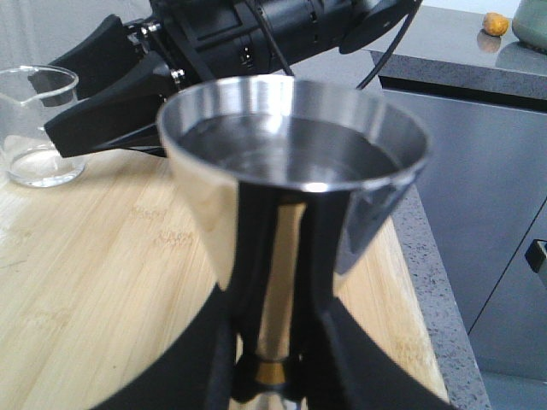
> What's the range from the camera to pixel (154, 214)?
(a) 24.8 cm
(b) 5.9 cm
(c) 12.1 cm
a
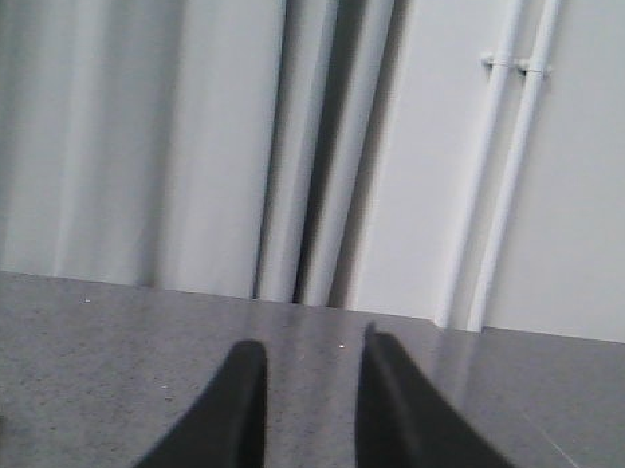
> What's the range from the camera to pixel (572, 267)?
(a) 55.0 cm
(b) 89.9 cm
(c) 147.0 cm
b
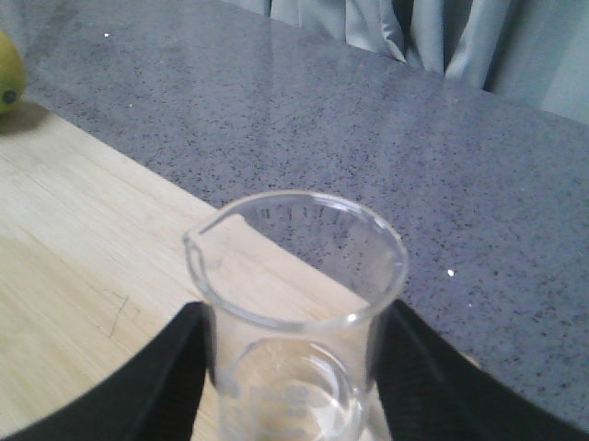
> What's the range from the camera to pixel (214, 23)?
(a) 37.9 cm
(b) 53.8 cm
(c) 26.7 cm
b
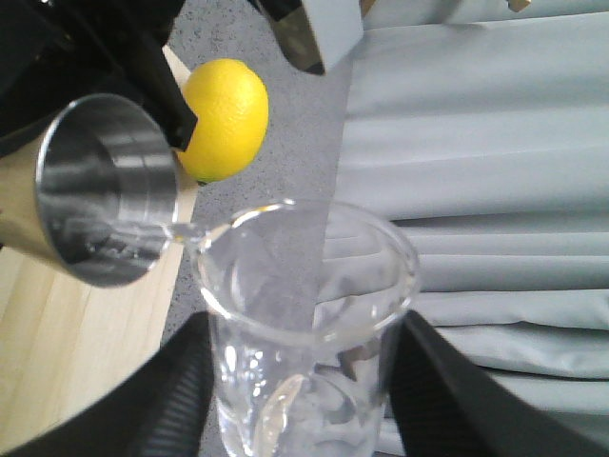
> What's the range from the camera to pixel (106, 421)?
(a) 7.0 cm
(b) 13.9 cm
a
